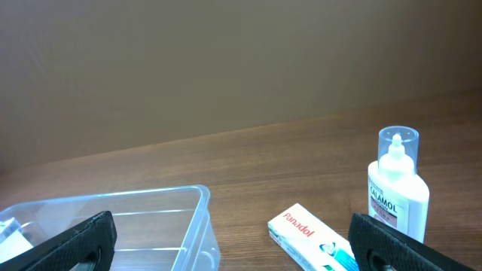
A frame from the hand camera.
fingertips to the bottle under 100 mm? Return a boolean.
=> false
